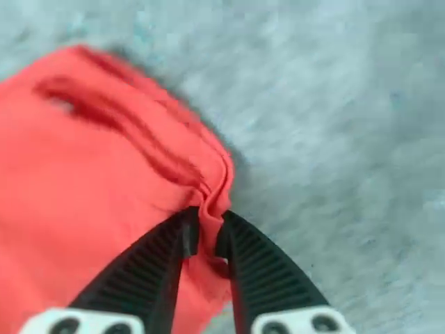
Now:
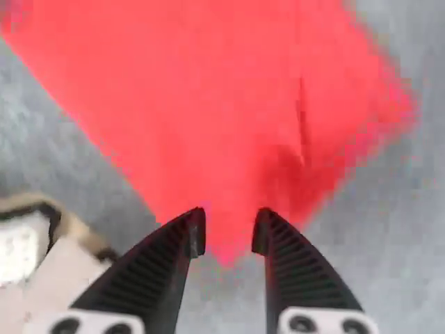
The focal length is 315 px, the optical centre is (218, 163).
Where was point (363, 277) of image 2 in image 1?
out of view
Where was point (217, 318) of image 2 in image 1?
out of view
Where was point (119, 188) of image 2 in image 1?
out of view
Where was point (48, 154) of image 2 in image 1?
out of view
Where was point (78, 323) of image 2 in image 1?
on the gripper
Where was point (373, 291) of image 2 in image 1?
out of view
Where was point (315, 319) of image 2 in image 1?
on the gripper
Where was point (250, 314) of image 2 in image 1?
out of view
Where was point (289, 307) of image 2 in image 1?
on the gripper
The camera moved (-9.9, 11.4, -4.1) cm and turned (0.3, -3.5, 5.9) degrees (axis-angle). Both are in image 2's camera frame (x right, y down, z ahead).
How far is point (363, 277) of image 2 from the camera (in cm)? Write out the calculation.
Match in image 1: out of view, so can't triangulate
Estimated depth ≈ 25.1 cm
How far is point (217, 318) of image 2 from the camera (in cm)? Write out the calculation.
Match in image 1: out of view, so can't triangulate
Estimated depth ≈ 26.1 cm
